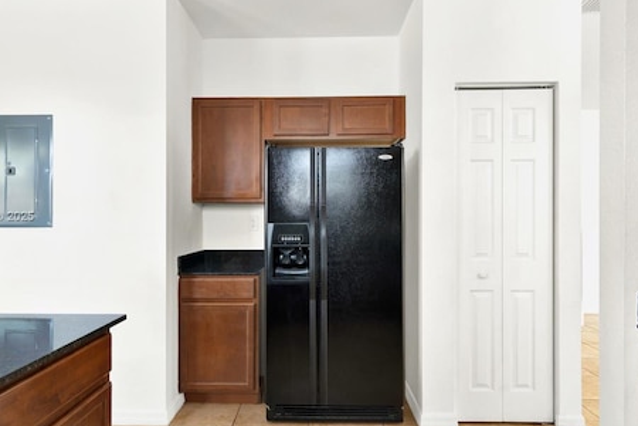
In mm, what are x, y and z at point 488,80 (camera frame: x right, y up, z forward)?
(1024, 803, 2804)

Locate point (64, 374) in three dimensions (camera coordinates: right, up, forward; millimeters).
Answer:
(-706, -446, 1241)

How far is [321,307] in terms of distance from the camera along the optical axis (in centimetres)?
290

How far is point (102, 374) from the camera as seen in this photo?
1474mm

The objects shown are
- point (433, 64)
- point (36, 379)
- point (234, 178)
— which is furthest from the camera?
point (234, 178)

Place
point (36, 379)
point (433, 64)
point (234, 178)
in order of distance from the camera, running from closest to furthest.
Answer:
point (36, 379)
point (433, 64)
point (234, 178)

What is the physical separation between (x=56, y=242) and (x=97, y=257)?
277mm

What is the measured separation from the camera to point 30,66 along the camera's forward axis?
9.26 ft

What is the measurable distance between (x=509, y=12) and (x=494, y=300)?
1761 millimetres

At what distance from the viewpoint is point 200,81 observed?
146 inches

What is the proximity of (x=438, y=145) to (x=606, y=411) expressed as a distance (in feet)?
5.38

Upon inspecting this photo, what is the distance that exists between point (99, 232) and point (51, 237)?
31cm

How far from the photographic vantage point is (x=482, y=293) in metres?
2.87

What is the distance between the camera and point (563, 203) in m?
2.81

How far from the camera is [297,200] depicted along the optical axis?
289 cm

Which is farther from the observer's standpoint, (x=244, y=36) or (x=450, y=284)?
(x=244, y=36)

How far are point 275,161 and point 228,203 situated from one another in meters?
0.94

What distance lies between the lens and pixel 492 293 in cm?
287

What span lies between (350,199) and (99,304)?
1705 millimetres

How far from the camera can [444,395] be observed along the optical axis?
9.21 feet

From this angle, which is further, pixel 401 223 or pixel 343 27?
pixel 343 27

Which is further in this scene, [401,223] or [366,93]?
[366,93]

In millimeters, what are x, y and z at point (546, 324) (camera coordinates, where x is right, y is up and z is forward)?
(1404, -689, 2855)
